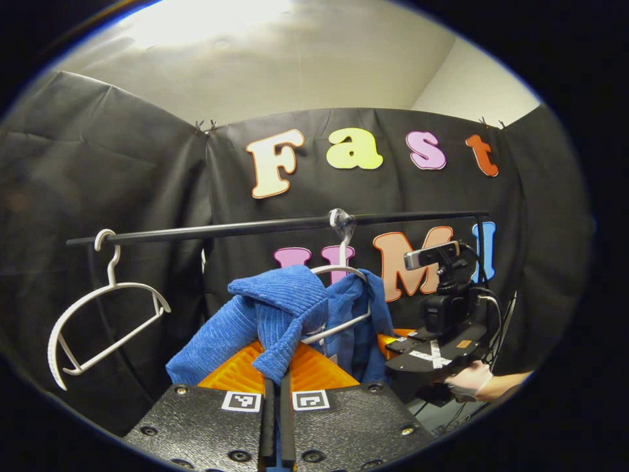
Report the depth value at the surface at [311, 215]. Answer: Approximately 788 millimetres.
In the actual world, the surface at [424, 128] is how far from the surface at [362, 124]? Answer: Approximately 312 millimetres.
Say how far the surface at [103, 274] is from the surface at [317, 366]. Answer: Approximately 578 millimetres.
